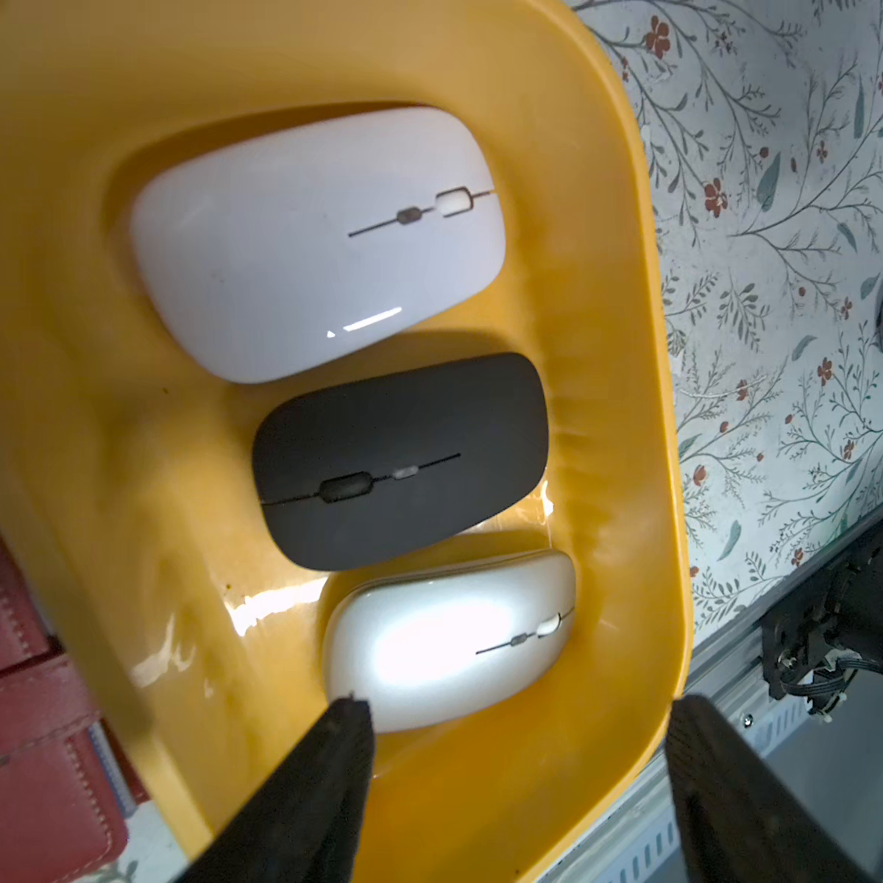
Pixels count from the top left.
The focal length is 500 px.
Query: If you crop this photo from the top edge downward, is the white mouse at (314, 238) the last of the two to be cut away, compared with the silver mouse at (449, 642)?
Result: no
Query: If you walked around to the far side and faced the camera, would the silver mouse at (449, 642) be on your right or left relative to the white mouse at (314, 238)?
Result: left
Query: To avoid crossing, the arm entering from the image's right edge should take which object, the white mouse at (314, 238) or the silver mouse at (449, 642)?
Result: the silver mouse
Query: Working up from the photo's lower edge, would the white mouse at (314, 238) be met sooner than the silver mouse at (449, 642)?
Result: no
